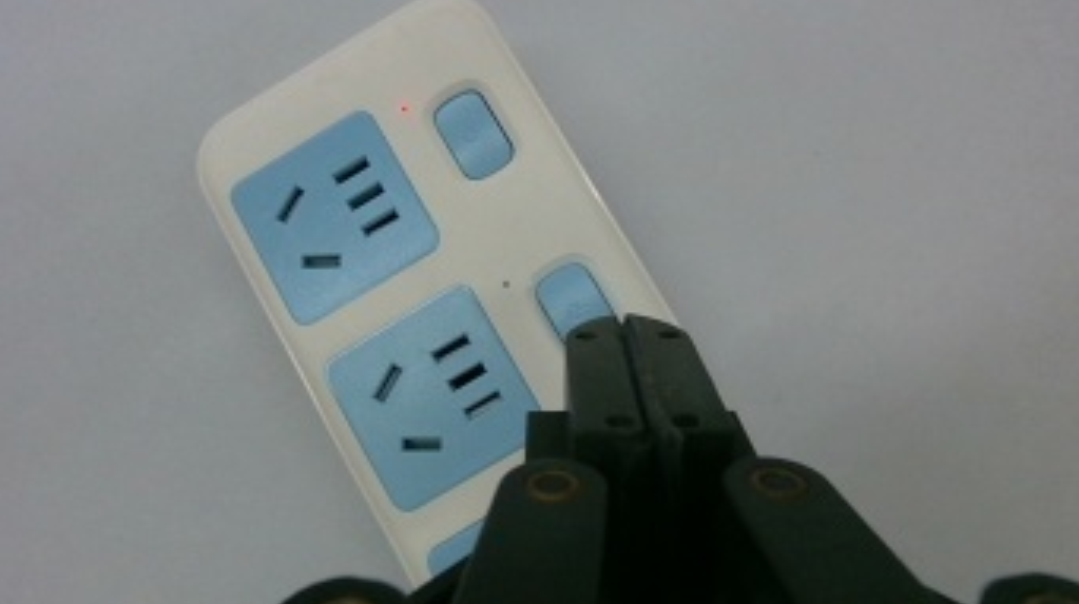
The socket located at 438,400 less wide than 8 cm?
Yes

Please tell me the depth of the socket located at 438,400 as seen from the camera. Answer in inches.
5.3

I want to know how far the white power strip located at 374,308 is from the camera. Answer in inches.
5.4

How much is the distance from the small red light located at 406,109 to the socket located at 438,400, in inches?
2.3

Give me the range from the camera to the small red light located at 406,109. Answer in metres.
0.140

